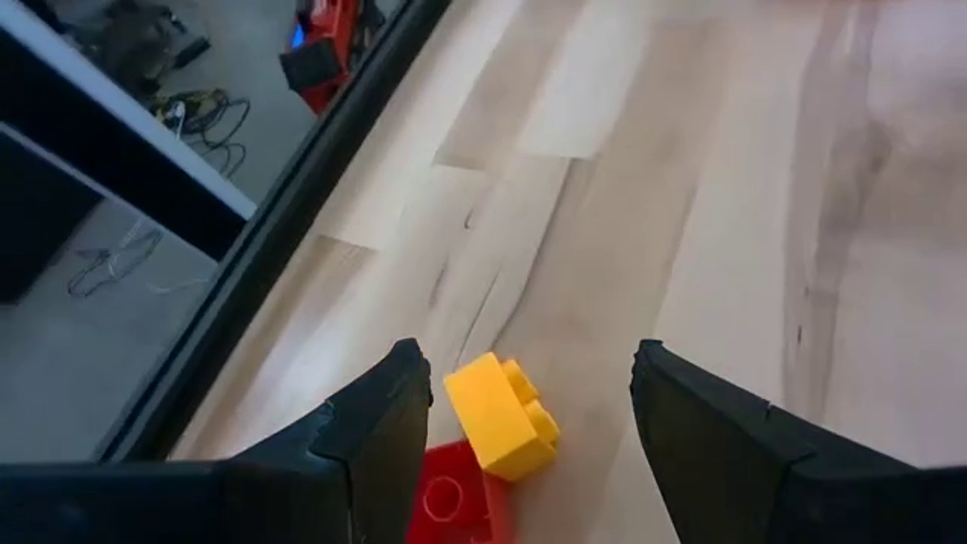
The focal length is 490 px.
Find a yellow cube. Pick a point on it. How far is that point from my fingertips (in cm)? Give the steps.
Where the fingertips would meet: at (533, 362), depth ≈ 11.0 cm
Yellow cube: at (502, 416), depth ≈ 14.8 cm
Forward = object depth − fingertip depth = 14.8 − 11.0 = 3.8 cm
Right of the fingertips ≈ -0.6 cm
Down from the fingertips ≈ 2.3 cm
Straight-line distance = √(forward² + right² + down²) = √(3.8² + (-0.6)² + 2.3²) = 4.5 cm
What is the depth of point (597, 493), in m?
0.159
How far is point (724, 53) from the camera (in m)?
0.230
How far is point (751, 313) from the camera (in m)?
0.170
